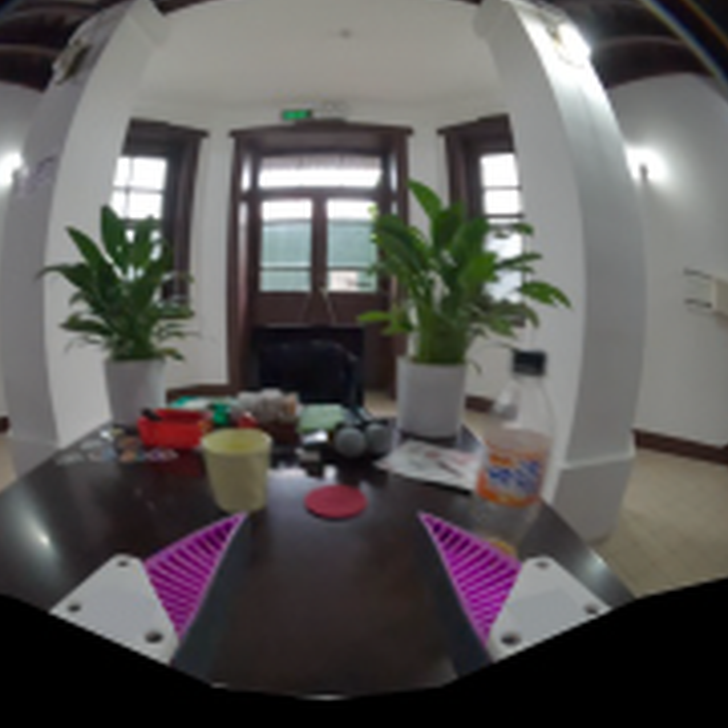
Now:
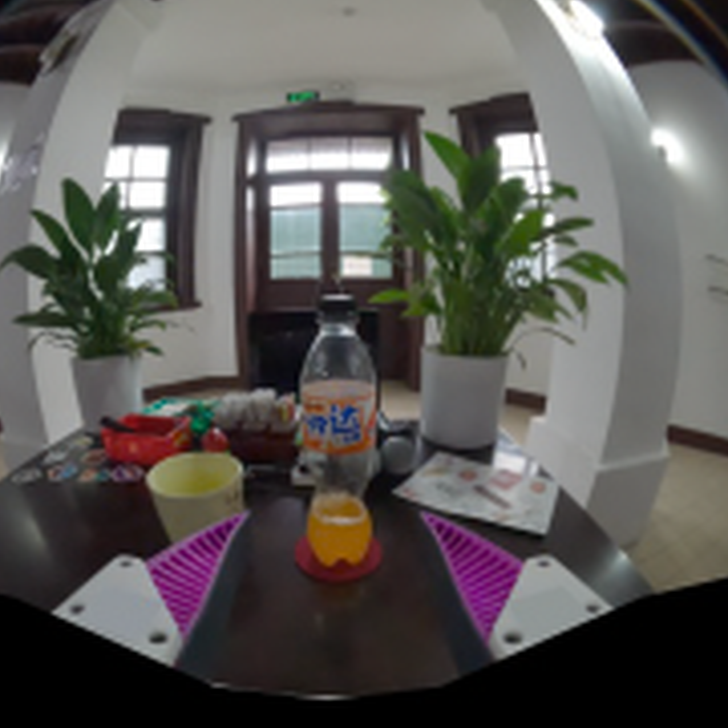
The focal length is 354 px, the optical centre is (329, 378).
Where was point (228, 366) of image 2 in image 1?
[219, 374]
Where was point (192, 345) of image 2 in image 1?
[184, 353]
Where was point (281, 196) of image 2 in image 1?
[272, 211]
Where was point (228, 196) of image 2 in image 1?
[223, 210]
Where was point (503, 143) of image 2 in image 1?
[487, 163]
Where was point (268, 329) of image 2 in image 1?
[267, 340]
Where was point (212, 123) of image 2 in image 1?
[208, 137]
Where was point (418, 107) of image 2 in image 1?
[407, 127]
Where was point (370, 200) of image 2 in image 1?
[358, 216]
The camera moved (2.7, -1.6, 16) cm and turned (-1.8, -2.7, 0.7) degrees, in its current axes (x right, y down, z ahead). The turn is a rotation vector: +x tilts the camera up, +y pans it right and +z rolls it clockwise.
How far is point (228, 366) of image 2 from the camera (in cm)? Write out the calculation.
Same point in image 1: (219, 374)
Lens distortion: small
With the camera's turn undone = (219, 374) rotated by (1.8, 2.7, -0.7) degrees = (237, 364)
Disparity in x = 237 - 228 = 9 px, too small to triangulate
Depth by eye ≈ 342.2 cm
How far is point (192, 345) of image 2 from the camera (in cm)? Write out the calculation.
Same point in image 1: (184, 353)
Lens distortion: too large to triangulate
Depth by eye ≈ 327.6 cm
